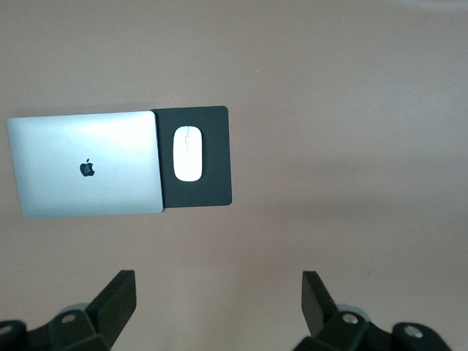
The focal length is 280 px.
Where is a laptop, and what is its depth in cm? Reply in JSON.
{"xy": [82, 164], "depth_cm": 58.3}
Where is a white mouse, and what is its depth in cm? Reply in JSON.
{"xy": [187, 137], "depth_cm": 57.6}
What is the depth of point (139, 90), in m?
0.57
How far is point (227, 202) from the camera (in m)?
0.61
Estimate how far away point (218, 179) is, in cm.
60.1
